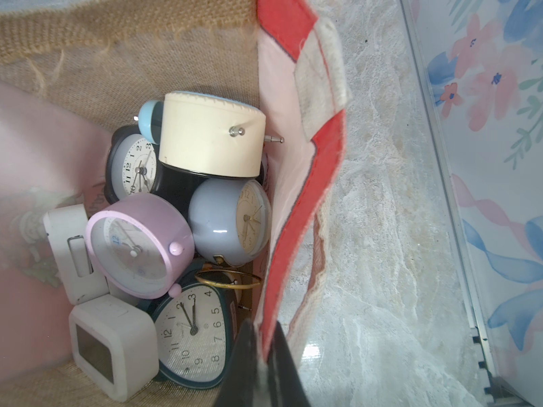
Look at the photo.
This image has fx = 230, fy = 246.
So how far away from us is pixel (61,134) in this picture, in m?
0.206 metres.

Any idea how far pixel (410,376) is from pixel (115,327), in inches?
13.9 inches.

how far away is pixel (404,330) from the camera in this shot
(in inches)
12.3 inches.

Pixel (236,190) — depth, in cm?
19.9 centimetres.

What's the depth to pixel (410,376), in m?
0.302 metres.

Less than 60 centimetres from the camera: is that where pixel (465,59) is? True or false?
True.

